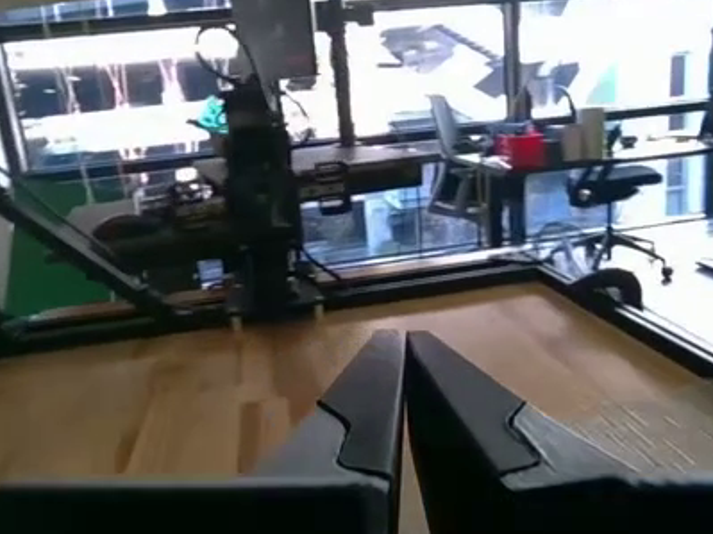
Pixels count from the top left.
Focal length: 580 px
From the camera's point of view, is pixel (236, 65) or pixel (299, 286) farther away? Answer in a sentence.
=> Pixel (299, 286) is further.
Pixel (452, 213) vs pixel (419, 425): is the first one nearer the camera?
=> no
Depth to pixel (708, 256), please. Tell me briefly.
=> 11.2 feet from the camera.
